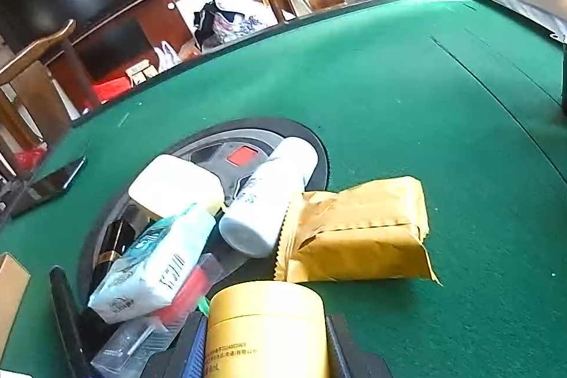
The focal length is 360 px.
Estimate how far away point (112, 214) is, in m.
0.32
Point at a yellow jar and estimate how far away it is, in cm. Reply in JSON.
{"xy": [266, 340], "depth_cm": 9.6}
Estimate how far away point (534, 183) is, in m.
0.16
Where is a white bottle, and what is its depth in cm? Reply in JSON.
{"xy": [269, 193], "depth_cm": 19.7}
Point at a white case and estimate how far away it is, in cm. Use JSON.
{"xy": [175, 188], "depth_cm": 23.5}
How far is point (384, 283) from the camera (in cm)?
16.7
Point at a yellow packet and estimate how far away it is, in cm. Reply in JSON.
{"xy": [356, 230], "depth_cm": 15.7}
